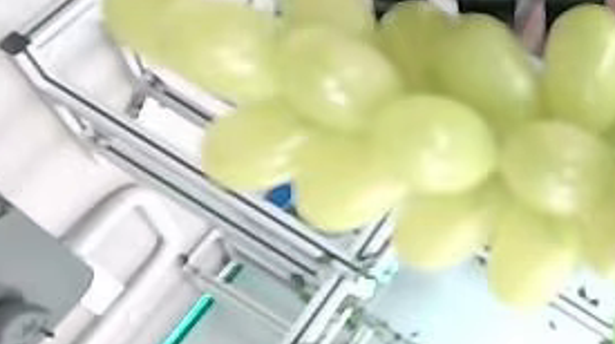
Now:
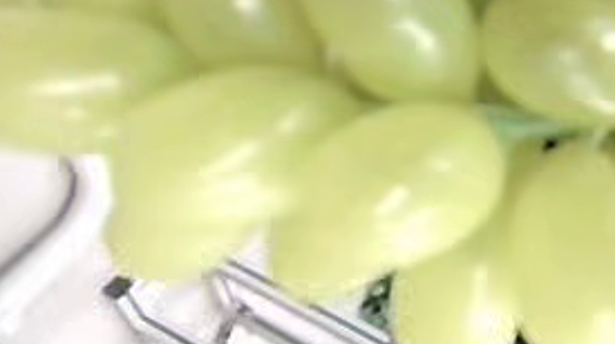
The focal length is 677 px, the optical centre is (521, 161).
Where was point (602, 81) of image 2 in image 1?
moved
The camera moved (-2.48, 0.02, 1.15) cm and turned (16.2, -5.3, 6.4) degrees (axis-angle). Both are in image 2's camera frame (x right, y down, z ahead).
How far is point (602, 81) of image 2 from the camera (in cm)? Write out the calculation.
Same point in image 1: it moved, so can't triangulate
Depth by eye: about 9.2 cm
